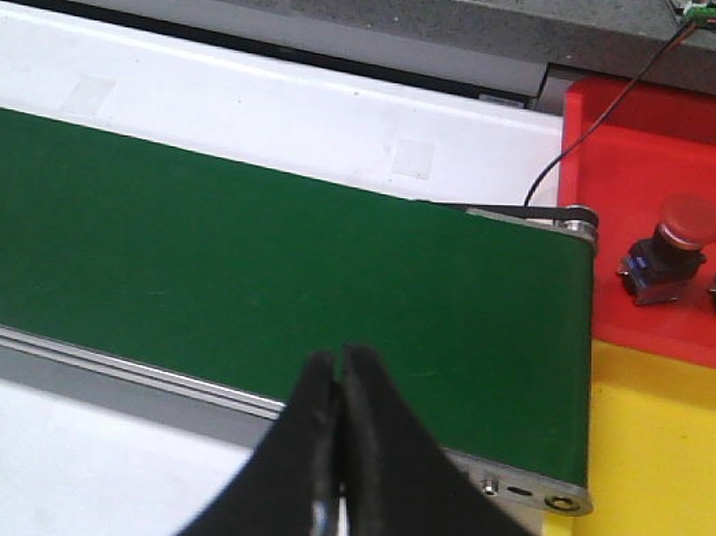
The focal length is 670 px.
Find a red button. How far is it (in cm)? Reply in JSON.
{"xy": [690, 223], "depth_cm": 40.0}
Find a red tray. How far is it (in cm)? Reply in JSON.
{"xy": [672, 141], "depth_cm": 54.5}
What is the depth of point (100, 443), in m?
0.383
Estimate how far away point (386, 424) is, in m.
0.086
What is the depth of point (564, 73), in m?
0.541
